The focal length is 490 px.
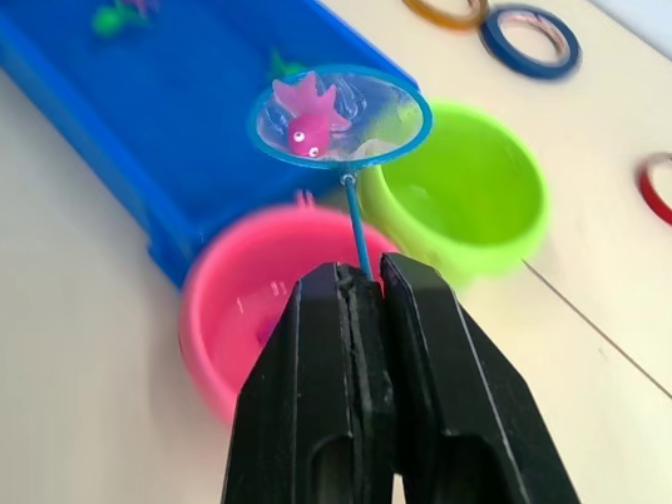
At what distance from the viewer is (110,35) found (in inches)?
14.06

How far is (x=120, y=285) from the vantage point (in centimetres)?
29.7

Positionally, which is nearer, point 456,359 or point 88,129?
point 456,359

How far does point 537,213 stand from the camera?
0.295 metres

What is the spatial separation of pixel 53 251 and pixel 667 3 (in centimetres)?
66.3

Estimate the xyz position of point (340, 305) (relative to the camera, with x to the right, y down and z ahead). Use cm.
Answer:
(0.1, 0.8, 7.3)

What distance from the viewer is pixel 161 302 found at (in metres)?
0.296

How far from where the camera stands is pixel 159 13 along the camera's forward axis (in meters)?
0.383

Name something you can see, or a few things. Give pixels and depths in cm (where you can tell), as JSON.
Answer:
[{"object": "magenta-pink fish", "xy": [306, 118], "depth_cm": 20.8}, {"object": "net", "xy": [340, 118]}]

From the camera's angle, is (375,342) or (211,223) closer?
(375,342)

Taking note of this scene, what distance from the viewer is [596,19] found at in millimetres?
567

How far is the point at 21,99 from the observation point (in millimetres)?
333

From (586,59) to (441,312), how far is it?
0.560 metres

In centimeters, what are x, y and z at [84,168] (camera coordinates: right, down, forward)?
(-16.8, -5.6, 32.3)

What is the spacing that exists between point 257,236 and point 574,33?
1.600 ft

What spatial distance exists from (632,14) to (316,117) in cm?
56.1

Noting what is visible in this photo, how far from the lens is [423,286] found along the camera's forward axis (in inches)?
2.93

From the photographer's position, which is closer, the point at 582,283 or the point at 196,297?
the point at 196,297
